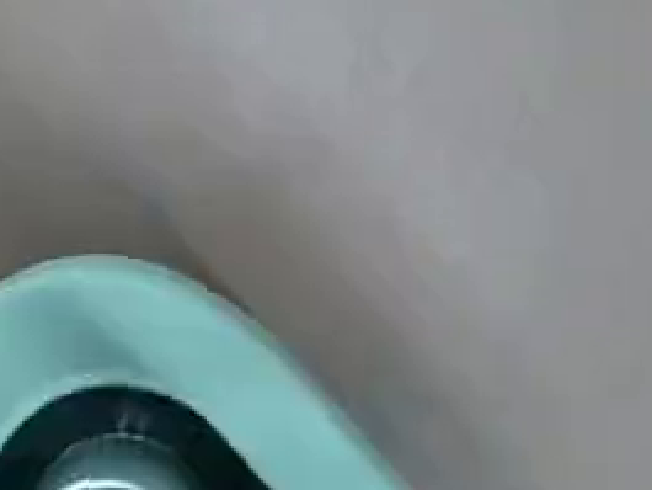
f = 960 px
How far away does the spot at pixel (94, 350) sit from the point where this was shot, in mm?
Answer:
170 mm
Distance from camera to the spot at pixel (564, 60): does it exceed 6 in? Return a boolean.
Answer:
True
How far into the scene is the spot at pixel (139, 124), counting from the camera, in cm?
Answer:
22.1 cm
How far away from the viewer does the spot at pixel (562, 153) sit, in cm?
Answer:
23.2 cm
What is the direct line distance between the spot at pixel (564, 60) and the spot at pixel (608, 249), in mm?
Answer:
45 mm
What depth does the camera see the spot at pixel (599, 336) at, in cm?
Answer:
23.8 cm
